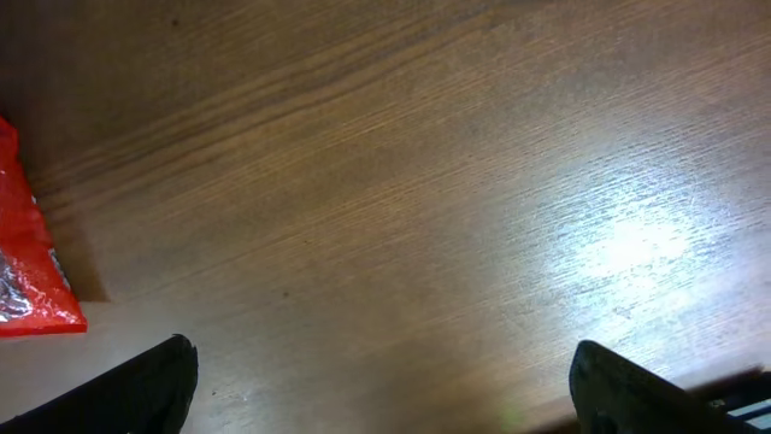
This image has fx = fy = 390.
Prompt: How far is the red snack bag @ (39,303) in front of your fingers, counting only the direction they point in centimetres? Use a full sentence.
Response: In the gripper's forward direction, the gap from the tips to the red snack bag measures 14.2 cm.

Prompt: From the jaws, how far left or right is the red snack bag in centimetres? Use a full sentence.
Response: The lateral shift required before the jaws line up with the red snack bag is 23.5 cm to the left.

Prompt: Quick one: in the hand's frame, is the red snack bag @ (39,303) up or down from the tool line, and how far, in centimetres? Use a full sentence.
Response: The TCP, moving up or down in the gripper's own frame to center on the red snack bag @ (39,303), needs to go 9.3 cm down.

